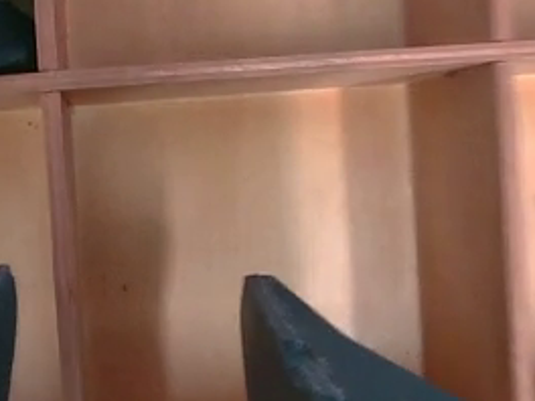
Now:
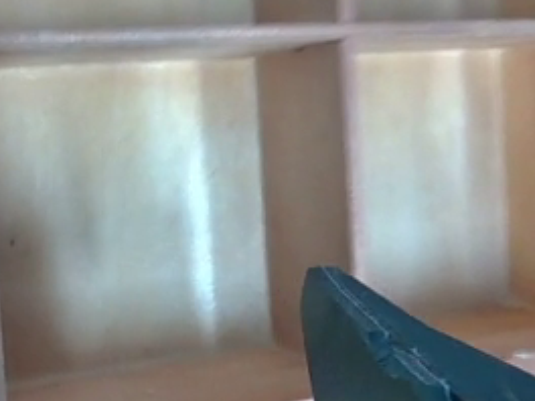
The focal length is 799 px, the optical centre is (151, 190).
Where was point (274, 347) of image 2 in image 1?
out of view
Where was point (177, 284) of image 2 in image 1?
out of view
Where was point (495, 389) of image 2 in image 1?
on the gripper
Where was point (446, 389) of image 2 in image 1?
on the gripper
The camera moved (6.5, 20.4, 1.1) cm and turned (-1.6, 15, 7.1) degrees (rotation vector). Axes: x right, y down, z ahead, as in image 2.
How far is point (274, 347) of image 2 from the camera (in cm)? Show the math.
Same point in image 1: out of view, so can't triangulate
Estimated depth ≈ 22.3 cm
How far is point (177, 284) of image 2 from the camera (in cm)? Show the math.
Same point in image 1: out of view, so can't triangulate
Estimated depth ≈ 21.7 cm
